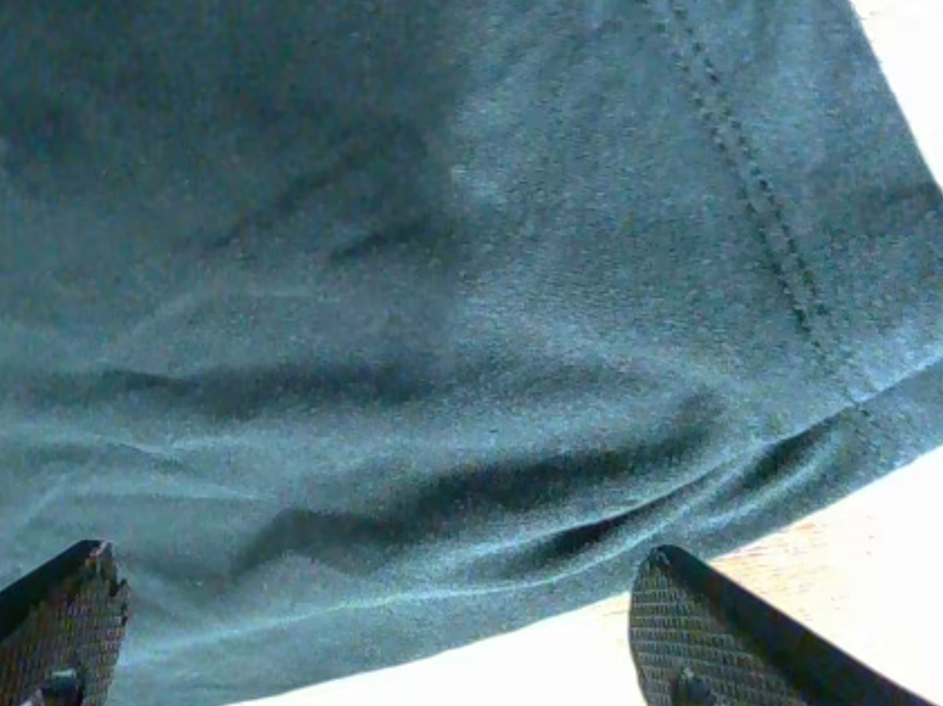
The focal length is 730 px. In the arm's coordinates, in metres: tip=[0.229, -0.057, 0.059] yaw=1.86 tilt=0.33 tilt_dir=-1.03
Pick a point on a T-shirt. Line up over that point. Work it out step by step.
T-shirt: at (361, 258)
Where the gripper would land: (482, 328)
Offset right in the image ≈ -0.027 m
Offset up in the image ≈ 0.012 m
Image right, in the arm's axes = (cos(yaw), sin(yaw)) = (cos(1.86), sin(1.86)) = (-0.285, 0.958)
Image up, in the arm's axes = (-sin(yaw), cos(yaw)) = (-0.958, -0.285)
Move = offset right × image right + offset up × image up = -0.027 × (-0.285, 0.958) + 0.012 × (-0.958, -0.285) = (-0.004, -0.029) m
Goal = tip + move = (0.229, -0.057) + (-0.004, -0.029) = (0.225, -0.086) m
Length of the move = √((-0.004)² + (-0.029)²) = 0.029 m
Already lined up (within 0.02 m)? 0.029 ≥ 0.02, so no
